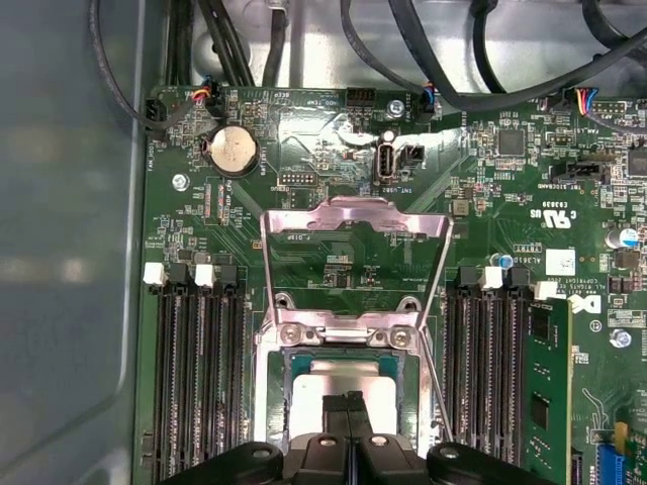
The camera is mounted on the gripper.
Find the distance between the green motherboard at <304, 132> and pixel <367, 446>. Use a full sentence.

Between the green motherboard at <304, 132> and pixel <367, 446>, the distance is 12.8 cm.

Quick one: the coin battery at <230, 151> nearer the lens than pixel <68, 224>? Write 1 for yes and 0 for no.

0

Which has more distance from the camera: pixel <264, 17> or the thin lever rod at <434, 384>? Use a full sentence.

Of the pair the thin lever rod at <434, 384> and pixel <264, 17>, the one farther out is pixel <264, 17>.

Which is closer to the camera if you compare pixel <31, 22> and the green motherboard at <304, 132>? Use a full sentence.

From the camera's viewpoint, the closer of pixel <31, 22> and the green motherboard at <304, 132> is pixel <31, 22>.

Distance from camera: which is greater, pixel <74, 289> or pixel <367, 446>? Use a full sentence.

Of pixel <74, 289> and pixel <367, 446>, the camera is farther from pixel <74, 289>.

